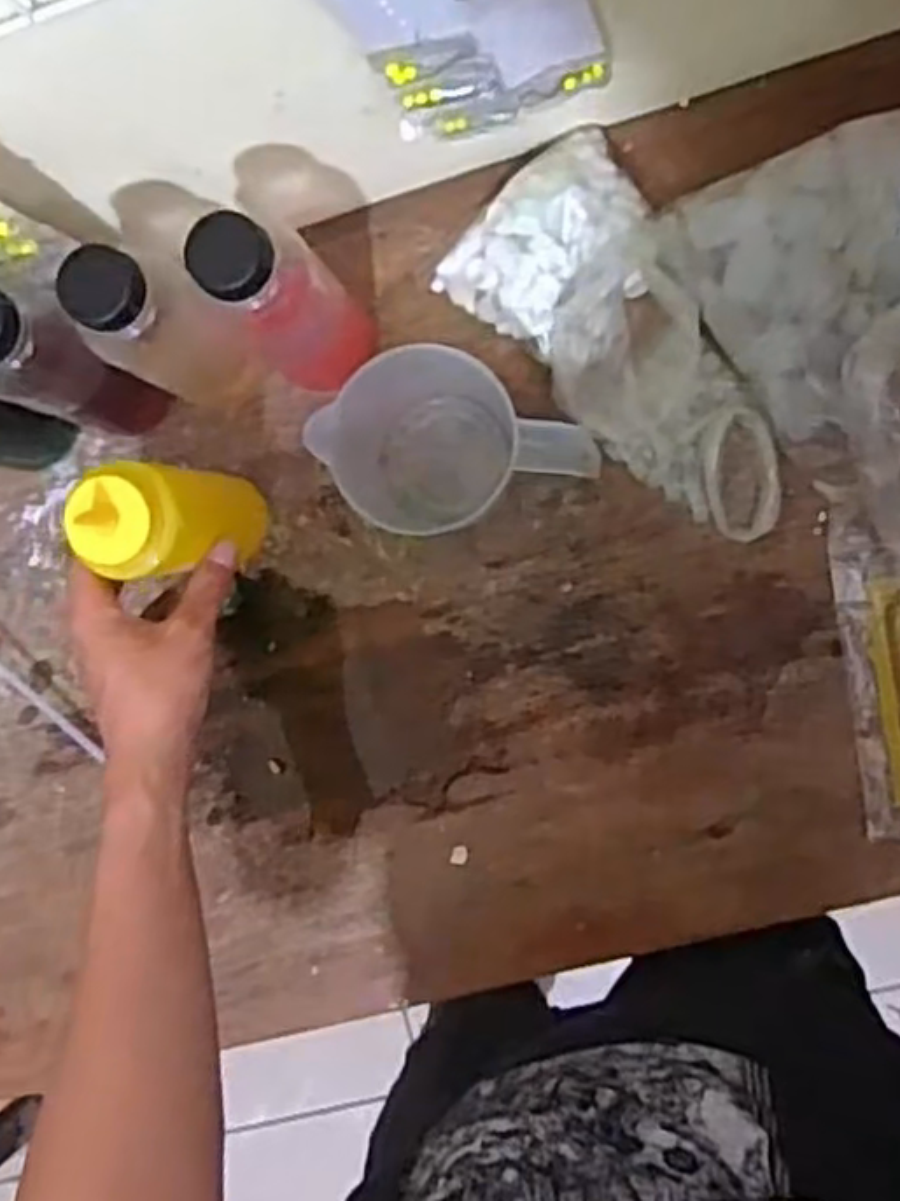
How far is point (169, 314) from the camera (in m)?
0.590
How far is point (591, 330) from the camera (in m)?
0.640
